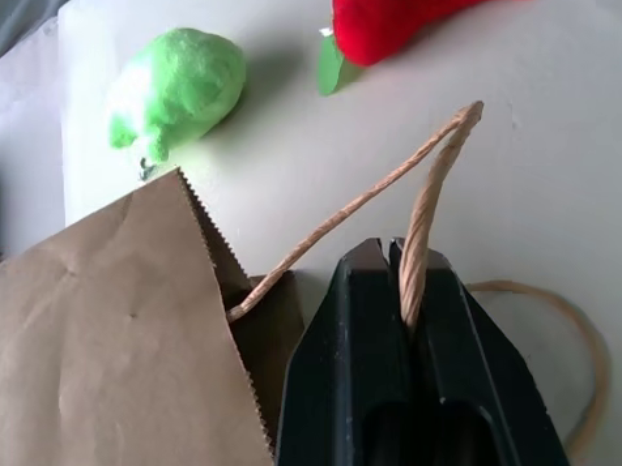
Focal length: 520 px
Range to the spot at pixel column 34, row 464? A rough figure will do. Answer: Roughly 13 cm
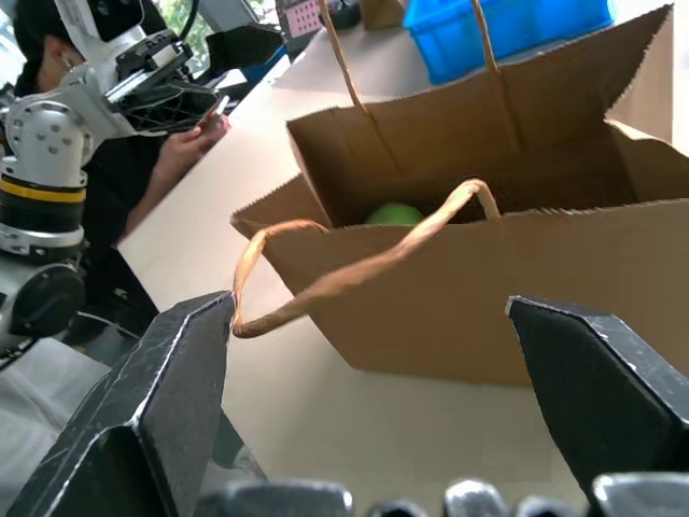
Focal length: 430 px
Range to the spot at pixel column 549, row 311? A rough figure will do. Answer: Roughly 9 cm
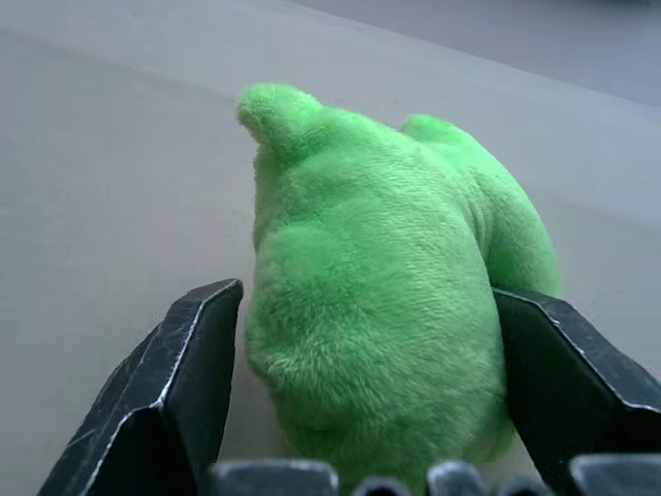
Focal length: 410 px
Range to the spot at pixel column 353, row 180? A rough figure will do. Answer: Roughly 8 cm
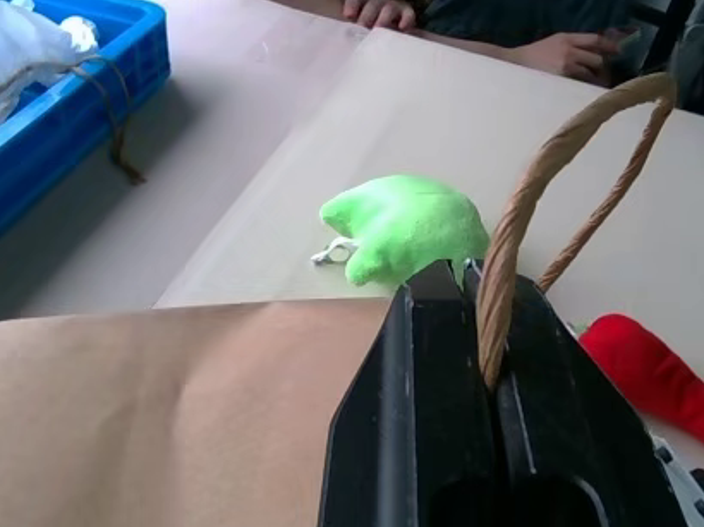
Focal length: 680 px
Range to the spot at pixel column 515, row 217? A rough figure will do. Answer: Roughly 7 cm
